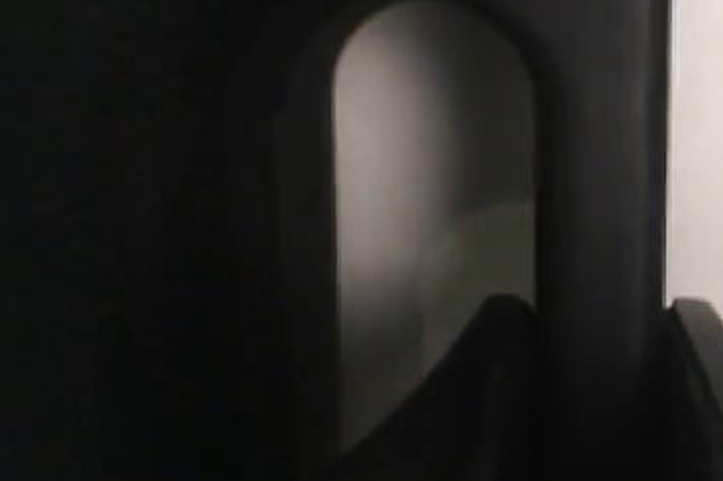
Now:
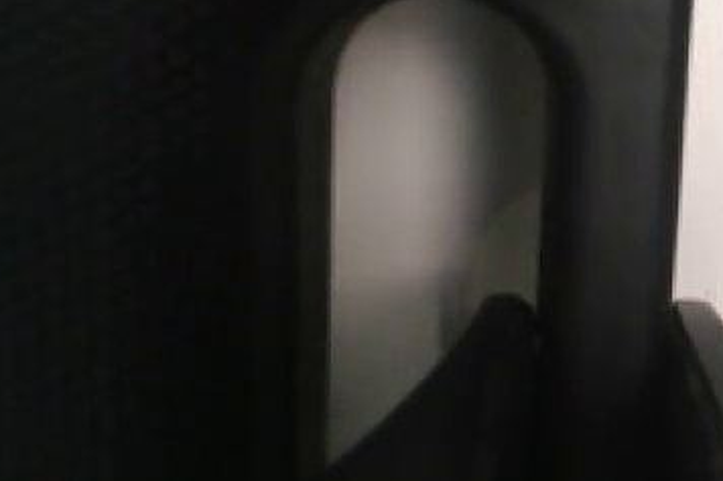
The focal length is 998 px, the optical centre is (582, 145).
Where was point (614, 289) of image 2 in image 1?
moved
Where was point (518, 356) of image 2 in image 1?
on the gripper
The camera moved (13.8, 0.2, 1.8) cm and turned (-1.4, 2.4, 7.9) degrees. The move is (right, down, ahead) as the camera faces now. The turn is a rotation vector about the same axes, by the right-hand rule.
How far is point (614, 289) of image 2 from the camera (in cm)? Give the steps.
In image 1: it moved, so can't triangulate
Depth by eye ≈ 10.4 cm
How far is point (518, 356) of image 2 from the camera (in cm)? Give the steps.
In image 1: it moves with the camera, so can't triangulate
Depth by eye ≈ 10.0 cm
